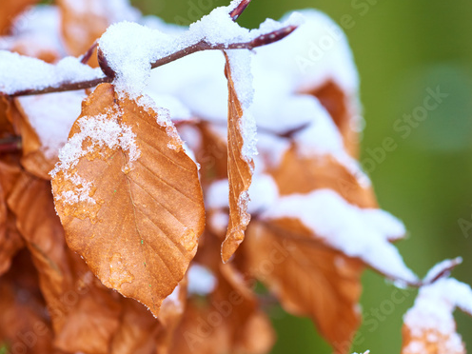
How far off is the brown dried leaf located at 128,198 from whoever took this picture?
239 mm.
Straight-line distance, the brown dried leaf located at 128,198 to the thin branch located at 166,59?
It's about 40 mm.
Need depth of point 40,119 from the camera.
It's 285 mm away.
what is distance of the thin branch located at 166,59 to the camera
Looks like 235 mm.
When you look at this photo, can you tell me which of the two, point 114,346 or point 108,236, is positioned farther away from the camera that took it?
I'd go with point 114,346.
